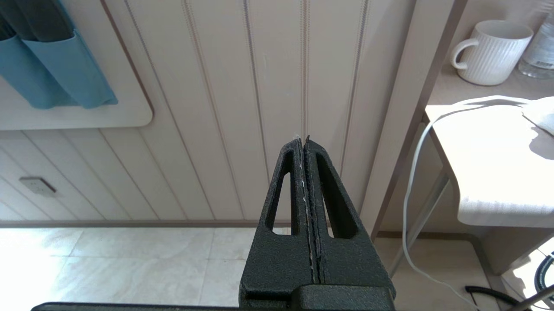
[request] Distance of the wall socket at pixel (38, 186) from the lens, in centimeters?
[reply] About 98.8 cm.
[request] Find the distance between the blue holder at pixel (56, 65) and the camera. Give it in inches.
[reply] Roughly 23.5 in from the viewpoint.
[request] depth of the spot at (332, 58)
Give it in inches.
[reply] 24.7 in or so.
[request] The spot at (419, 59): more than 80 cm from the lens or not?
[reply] no
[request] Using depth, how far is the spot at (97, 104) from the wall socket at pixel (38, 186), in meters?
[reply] About 0.559 m apart.
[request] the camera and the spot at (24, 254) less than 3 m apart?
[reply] yes
